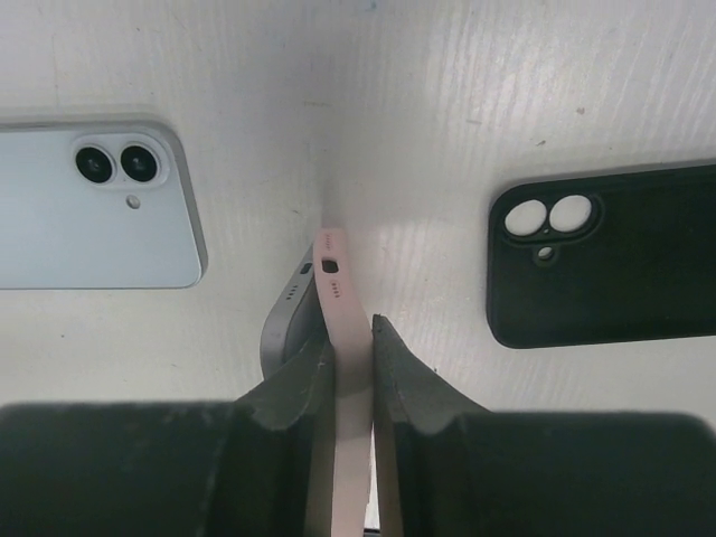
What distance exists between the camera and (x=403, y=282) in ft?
0.637

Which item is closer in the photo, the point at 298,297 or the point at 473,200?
the point at 298,297

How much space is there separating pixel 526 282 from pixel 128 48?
0.176m

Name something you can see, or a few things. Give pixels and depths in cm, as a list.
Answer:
- grey-edged phone (288, 320): 12.9 cm
- pink case (338, 324): 12.1 cm

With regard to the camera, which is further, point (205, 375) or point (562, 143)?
point (205, 375)

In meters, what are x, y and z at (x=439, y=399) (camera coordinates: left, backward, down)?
(-0.014, -0.078, 0.023)

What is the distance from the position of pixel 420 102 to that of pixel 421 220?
4.6cm

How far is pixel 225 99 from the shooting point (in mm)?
157

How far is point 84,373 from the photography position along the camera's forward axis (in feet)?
0.752

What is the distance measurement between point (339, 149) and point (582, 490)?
15.1 centimetres

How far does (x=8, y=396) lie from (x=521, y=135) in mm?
292

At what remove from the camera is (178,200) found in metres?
0.172

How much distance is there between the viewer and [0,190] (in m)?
0.173

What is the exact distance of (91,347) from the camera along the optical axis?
0.220 metres

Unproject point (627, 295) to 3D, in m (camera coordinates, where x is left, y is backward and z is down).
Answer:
(-0.116, -0.188, 0.009)

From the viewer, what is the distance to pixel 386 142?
0.536 ft

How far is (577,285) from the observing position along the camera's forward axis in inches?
7.36

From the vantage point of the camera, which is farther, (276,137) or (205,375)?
(205,375)
